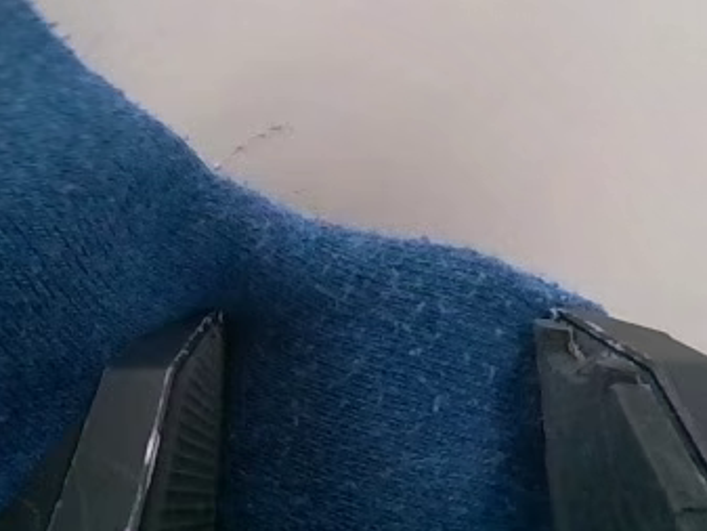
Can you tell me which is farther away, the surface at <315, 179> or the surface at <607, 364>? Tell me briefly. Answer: Farther: the surface at <315, 179>
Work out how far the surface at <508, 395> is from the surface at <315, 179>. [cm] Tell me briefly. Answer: 4.6 centimeters or so.
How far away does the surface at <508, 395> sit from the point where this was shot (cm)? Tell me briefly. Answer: Somewhere near 9.3 centimeters.
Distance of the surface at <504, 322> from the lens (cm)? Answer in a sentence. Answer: It's roughly 9.4 centimeters from the lens.
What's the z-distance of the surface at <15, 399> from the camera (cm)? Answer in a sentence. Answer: I'd say 7.8 centimeters.
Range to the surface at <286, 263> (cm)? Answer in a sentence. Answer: The surface at <286, 263> sits about 9.1 centimeters away.
